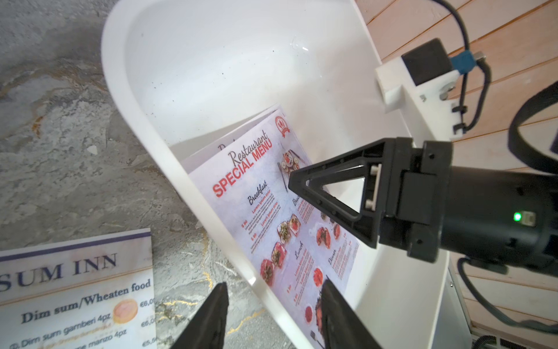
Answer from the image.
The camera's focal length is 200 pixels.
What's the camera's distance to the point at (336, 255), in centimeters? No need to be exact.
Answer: 23 cm
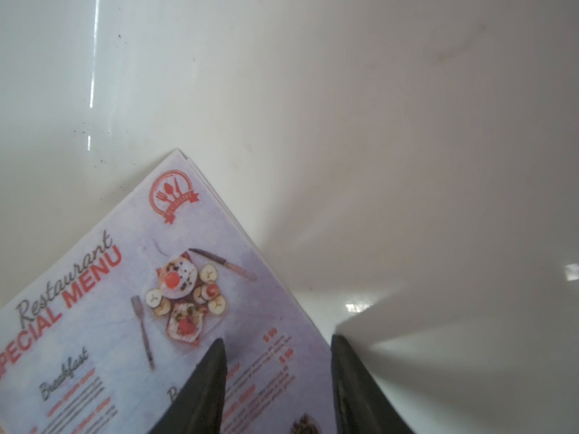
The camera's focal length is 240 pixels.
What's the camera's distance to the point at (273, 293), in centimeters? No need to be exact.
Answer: 10 cm
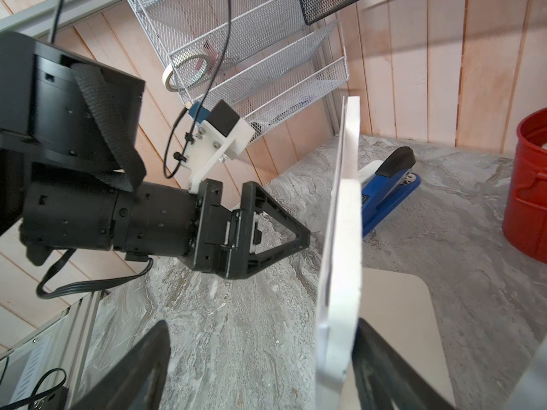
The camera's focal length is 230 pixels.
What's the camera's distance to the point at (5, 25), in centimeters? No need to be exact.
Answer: 33 cm
